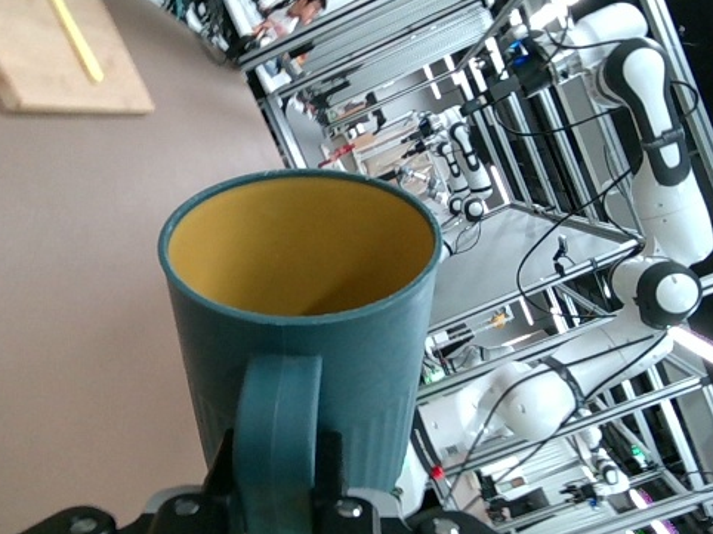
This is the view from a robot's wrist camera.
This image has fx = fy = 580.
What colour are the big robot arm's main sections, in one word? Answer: White
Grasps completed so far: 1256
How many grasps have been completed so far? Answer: So far, 1256 grasps have been completed.
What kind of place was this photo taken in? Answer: It looks like an indoor robotics lab or workshop with metal-framed workstations.
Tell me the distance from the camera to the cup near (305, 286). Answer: 21.4 cm
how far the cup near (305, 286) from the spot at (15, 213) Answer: 31.9 cm
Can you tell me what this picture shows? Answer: A gripper holds a blue-green mug with a yellow inside near a plain surface, with white robot arms on metal frames in the background.
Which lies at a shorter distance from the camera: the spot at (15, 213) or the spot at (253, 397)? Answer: The spot at (253, 397)
